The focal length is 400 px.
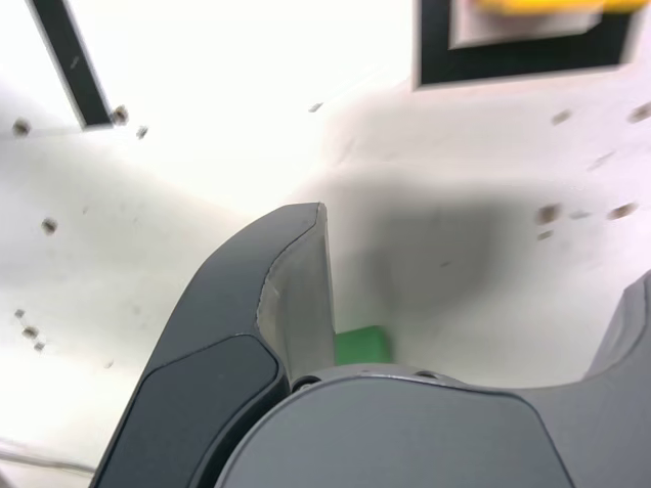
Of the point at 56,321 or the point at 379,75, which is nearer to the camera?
the point at 379,75

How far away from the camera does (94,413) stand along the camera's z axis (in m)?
0.378

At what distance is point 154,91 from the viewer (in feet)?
0.704

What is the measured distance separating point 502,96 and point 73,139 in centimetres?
24.1

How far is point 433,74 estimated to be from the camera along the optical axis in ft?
0.652

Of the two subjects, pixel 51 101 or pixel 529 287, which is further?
pixel 529 287

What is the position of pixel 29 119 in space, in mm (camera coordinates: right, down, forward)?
(-173, -73, 229)

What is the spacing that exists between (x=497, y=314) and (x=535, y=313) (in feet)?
0.081

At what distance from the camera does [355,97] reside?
208mm

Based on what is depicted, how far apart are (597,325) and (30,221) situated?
393 millimetres

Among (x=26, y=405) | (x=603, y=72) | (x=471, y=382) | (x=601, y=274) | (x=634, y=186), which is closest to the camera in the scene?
(x=603, y=72)

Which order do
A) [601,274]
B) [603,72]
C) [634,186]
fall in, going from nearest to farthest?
[603,72] → [634,186] → [601,274]

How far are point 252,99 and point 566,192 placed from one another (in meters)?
0.182

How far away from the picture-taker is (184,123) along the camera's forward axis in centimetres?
22.3

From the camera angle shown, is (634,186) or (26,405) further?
(26,405)

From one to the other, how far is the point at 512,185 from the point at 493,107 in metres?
0.046

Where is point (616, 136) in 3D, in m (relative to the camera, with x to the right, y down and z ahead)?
(0.151, -0.056, 0.207)

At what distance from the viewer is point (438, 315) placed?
0.915 feet

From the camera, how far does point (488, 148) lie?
0.216 meters

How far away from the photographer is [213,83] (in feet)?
0.689

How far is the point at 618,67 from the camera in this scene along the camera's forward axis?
7.49 inches

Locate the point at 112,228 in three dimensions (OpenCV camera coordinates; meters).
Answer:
(-0.143, -0.010, 0.264)

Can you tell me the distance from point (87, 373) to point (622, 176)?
1.387ft
